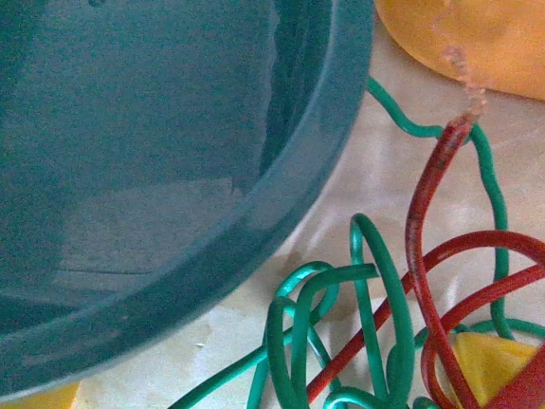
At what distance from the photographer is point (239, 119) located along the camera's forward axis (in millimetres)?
115

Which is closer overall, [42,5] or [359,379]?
[359,379]

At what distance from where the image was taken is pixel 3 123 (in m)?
0.115

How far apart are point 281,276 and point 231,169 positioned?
0.112 feet

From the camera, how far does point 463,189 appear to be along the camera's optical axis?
0.368 ft

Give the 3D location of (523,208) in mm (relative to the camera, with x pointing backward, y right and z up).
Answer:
(-110, 73, -1)

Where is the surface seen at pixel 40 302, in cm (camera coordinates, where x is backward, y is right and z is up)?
(-9.5, -6.1, -2.6)

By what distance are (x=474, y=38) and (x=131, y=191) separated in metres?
0.108

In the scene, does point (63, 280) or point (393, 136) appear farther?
point (393, 136)

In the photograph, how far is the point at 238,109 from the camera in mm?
116

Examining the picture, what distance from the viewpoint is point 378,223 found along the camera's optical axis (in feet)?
0.354

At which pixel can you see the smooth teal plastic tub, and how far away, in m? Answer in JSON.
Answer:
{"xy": [155, 174], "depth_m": 0.109}

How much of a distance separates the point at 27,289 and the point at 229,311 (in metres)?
0.055

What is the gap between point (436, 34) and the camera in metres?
0.114

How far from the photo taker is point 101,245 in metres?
0.102

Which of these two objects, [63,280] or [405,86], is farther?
[405,86]

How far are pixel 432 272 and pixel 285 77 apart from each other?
0.071 m

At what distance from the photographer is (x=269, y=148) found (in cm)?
11.1
